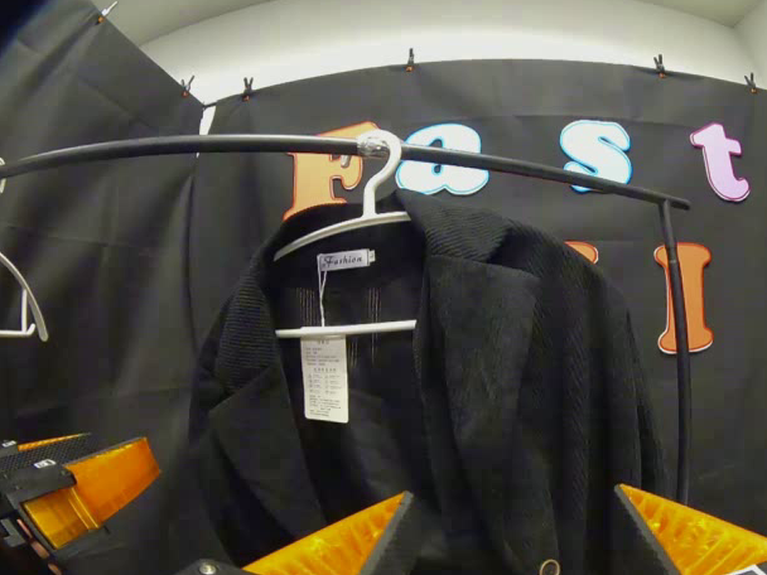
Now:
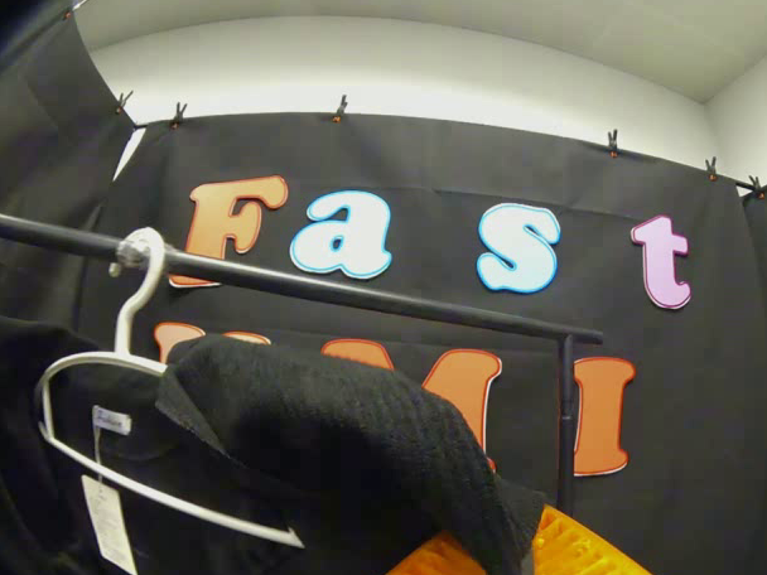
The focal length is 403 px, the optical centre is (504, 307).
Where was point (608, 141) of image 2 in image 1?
[655, 65]
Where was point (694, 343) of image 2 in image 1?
[758, 231]
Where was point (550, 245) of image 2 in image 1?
[623, 151]
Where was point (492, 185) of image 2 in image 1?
[564, 107]
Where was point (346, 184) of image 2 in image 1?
[434, 120]
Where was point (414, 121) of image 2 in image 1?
[480, 61]
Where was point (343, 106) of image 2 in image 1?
[412, 57]
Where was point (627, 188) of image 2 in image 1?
[680, 102]
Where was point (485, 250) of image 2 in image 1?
[568, 160]
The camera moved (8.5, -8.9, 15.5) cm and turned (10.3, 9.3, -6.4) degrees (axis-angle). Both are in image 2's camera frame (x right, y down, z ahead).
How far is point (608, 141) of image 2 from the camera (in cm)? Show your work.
Same point in image 1: (655, 65)
Lens distortion: too large to triangulate
Estimated depth ≈ 117.9 cm
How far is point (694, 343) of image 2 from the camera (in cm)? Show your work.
Same point in image 1: (758, 231)
Lens distortion: too large to triangulate
Estimated depth ≈ 95.4 cm
